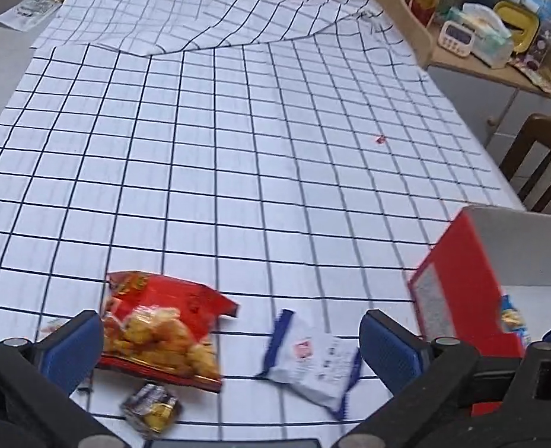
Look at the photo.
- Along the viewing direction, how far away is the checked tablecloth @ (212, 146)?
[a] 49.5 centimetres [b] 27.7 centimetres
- [a] 49.5 centimetres
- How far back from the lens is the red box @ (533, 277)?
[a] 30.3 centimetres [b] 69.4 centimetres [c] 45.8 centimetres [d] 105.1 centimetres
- [c] 45.8 centimetres
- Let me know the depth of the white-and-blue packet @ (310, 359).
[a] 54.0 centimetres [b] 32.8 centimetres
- [b] 32.8 centimetres
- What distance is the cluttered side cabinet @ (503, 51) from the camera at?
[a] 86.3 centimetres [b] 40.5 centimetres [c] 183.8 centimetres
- [a] 86.3 centimetres
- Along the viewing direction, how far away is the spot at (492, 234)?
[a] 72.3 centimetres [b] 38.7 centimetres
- [b] 38.7 centimetres
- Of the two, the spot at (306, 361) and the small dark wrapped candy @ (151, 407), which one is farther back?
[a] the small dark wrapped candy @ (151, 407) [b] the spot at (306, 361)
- [b] the spot at (306, 361)
